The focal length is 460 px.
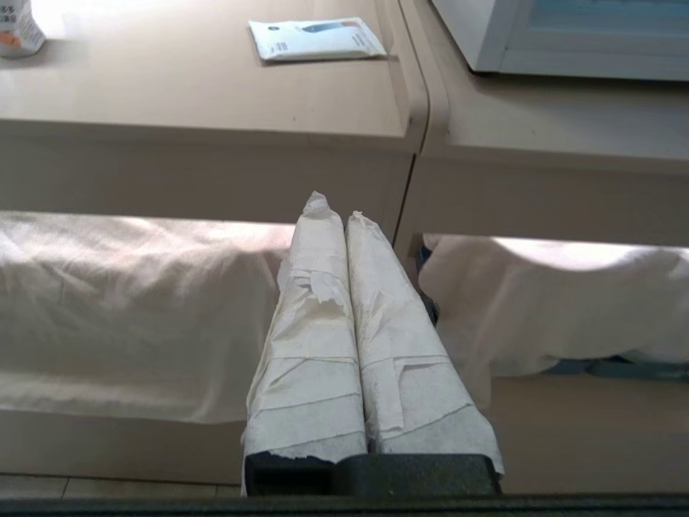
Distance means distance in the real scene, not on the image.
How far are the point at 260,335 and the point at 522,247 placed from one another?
1.266 feet

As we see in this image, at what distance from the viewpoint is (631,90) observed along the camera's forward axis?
1.464 feet

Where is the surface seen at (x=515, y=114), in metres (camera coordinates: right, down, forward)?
(0.142, -0.121, 0.404)

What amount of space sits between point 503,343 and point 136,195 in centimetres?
57.0

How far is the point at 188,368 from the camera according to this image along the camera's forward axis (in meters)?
0.691

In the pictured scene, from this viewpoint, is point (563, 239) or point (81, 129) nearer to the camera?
point (81, 129)

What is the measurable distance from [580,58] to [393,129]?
190mm

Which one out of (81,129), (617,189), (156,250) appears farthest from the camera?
(156,250)

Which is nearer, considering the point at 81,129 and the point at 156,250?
the point at 81,129

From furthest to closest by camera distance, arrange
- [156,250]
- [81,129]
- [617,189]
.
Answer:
[156,250], [617,189], [81,129]

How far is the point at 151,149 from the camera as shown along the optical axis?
35.7 centimetres

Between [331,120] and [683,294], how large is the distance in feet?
1.935

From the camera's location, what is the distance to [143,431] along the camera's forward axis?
771mm

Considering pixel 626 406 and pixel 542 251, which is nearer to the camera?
pixel 542 251

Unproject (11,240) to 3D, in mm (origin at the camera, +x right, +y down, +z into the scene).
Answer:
(-497, -26, 651)

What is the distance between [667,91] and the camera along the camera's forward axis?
0.452 meters

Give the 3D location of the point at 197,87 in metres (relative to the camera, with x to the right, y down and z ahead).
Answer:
(-0.125, -0.144, 0.385)

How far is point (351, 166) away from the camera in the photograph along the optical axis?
383 millimetres

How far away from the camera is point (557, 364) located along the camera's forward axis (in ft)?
2.630

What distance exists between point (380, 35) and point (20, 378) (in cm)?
71.6

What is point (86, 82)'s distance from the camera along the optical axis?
0.376 metres

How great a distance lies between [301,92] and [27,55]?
0.844 ft

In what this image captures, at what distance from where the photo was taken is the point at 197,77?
0.397 m
